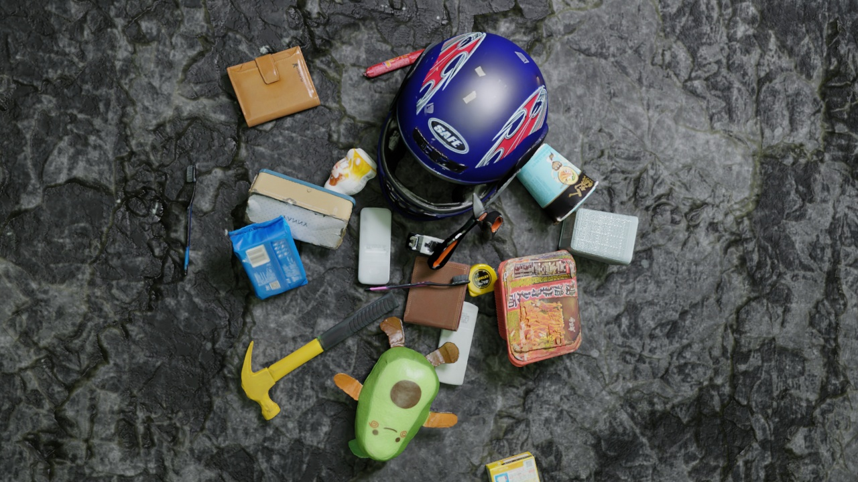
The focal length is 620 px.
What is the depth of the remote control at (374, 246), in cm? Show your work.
Edge pixels: (376, 207), (373, 285)
Actual size parallel to the image plane ≈ 13.7 cm
Size in the image = √((376 - 373)² + (285 - 207)²) = 78 px
Depth = focal length · actual size / size in the image = 620 · 13.7 / 78 = 108.9 cm
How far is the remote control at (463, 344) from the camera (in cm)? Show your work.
Edge pixels: (464, 301), (447, 384)
Actual size parallel to the image plane ≈ 15.3 cm
Size in the image = √((464 - 447)² + (384 - 301)²) = 85 px
Depth = focal length · actual size / size in the image = 620 · 15.3 / 85 = 111.6 cm
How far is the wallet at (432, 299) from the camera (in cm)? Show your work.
Edge pixels: (450, 262), (438, 328)
Actual size parallel to the image plane ≈ 11.9 cm
Size in the image = √((450 - 438)² + (328 - 262)²) = 67 px
Depth = focal length · actual size / size in the image = 620 · 11.9 / 67 = 110.1 cm
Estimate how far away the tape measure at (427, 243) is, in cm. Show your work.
Edge pixels: (408, 235), (442, 243)
Actual size parallel to the image plane ≈ 6.1 cm
Size in the image = √((442 - 408)² + (243 - 235)²) = 35 px
Depth = focal length · actual size / size in the image = 620 · 6.1 / 35 = 108.1 cm
